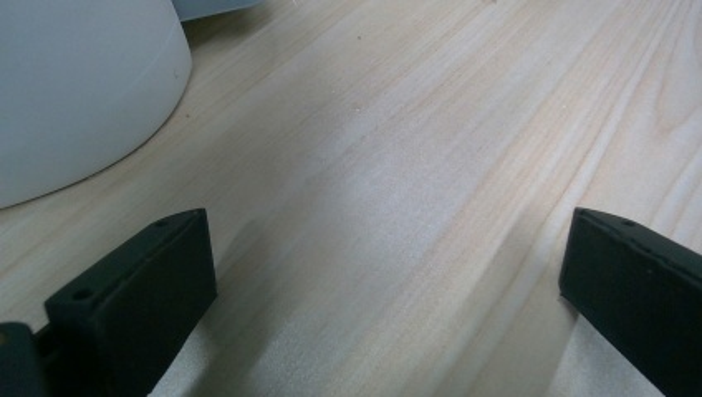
Query: Please report the distance between the lens and point <489, 126>.
a: 2.9 cm b: 12.2 cm c: 1.4 cm d: 5.9 cm
Result: b: 12.2 cm
Query: Please report the distance between the lens and point <527, 179>.
a: 17.6 cm b: 11.3 cm
Result: b: 11.3 cm
Query: How far does the camera sit from point <638, 114>?
a: 21.6 cm b: 12.4 cm
Result: b: 12.4 cm
Query: Give me the depth of point <585, 172>.
a: 11.4 cm b: 20.9 cm
Result: a: 11.4 cm
